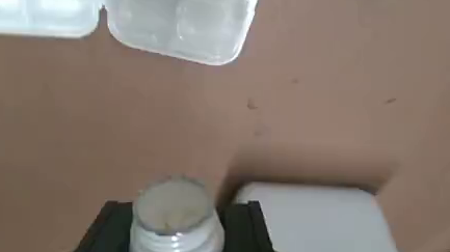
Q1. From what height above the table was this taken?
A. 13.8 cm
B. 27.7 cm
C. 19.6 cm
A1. C. 19.6 cm

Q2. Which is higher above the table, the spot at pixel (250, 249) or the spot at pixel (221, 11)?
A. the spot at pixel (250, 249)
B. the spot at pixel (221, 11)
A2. A. the spot at pixel (250, 249)

